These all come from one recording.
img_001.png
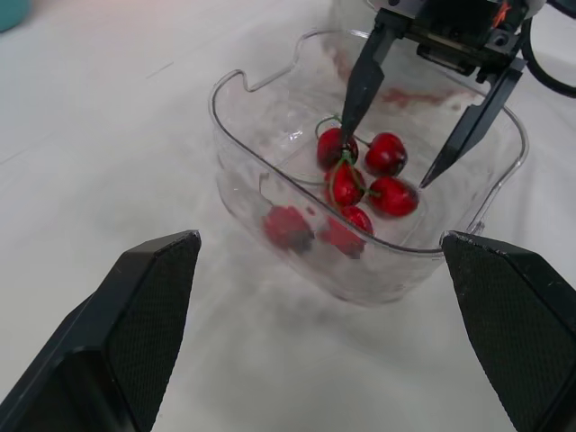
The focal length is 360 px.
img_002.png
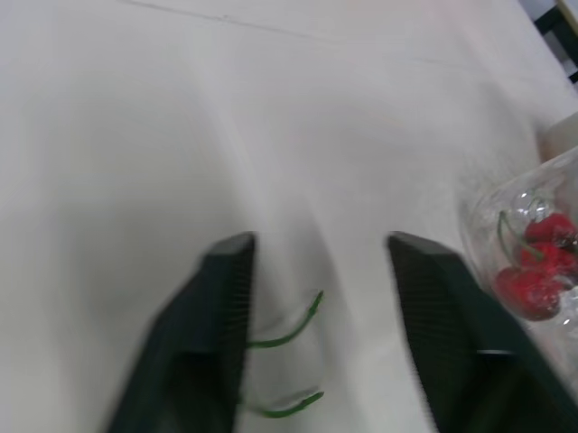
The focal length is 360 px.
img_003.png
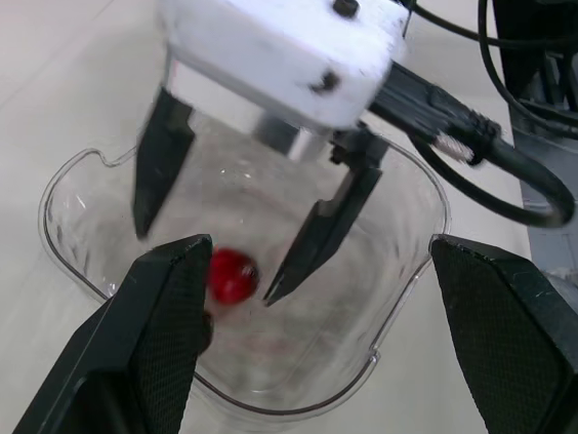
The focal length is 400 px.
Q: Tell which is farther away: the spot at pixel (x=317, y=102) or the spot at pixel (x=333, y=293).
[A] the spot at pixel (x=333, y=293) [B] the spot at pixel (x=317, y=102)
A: A
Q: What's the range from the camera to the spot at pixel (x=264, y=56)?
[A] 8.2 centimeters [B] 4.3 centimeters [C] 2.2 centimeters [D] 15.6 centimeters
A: A
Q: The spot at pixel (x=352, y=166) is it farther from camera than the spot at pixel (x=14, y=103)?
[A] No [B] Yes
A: A
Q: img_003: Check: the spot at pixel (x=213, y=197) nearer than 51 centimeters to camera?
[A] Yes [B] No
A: A
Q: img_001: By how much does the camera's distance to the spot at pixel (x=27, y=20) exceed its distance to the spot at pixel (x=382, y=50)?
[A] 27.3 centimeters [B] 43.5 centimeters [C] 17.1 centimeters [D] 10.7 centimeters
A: C
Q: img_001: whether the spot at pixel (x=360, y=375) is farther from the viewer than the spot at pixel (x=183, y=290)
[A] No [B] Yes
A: B
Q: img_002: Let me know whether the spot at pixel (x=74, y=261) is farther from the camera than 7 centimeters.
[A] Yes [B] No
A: A
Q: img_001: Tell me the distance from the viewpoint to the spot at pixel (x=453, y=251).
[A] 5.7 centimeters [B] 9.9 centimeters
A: B
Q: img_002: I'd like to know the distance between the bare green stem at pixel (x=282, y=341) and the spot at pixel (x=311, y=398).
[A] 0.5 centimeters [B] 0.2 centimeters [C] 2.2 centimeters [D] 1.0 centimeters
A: C
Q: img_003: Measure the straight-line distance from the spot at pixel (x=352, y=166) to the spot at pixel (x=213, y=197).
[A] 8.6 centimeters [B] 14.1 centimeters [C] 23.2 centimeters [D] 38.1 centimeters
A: B
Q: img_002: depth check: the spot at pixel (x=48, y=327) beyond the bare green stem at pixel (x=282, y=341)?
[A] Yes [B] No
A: B
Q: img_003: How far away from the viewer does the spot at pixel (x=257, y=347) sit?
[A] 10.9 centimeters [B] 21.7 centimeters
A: B
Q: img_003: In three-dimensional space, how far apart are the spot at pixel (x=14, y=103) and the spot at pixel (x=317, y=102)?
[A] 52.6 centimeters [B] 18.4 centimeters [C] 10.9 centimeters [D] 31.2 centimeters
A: D
